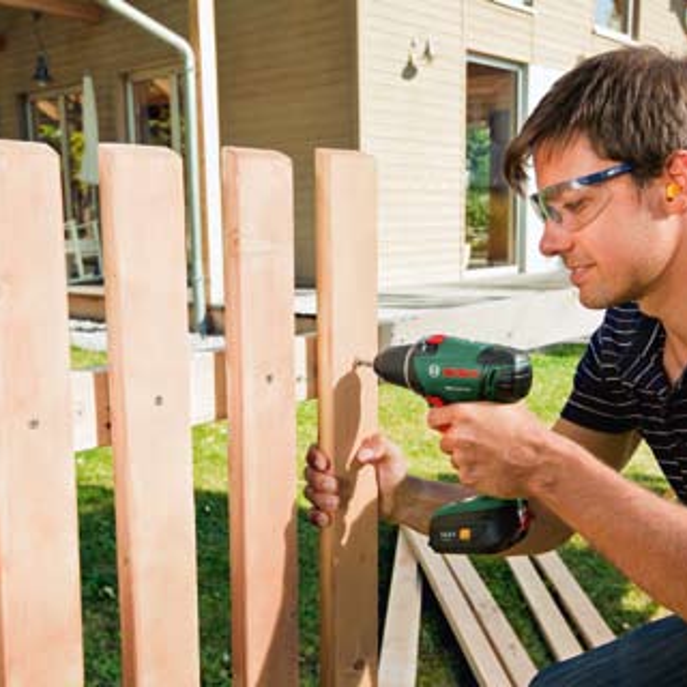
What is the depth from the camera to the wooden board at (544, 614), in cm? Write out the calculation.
Edge pixels: (516, 557), (570, 656)
True size across the view ≈ 40.0 cm
Size in pixels = √((570 − 516)² + (656 − 557)²) = 113 px
Focal length ≈ 820 px
Depth = focal length × true size / size in pixels = 820 × 40.0 / 113 = 290.3 cm
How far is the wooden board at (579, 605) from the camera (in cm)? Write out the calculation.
Edge pixels: (544, 553), (603, 643)
True size across the view ≈ 39.1 cm
Size in pixels = √((603 − 544)² + (643 − 553)²) = 108 px
Depth = focal length × true size / size in pixels = 820 × 39.1 / 108 = 296.9 cm
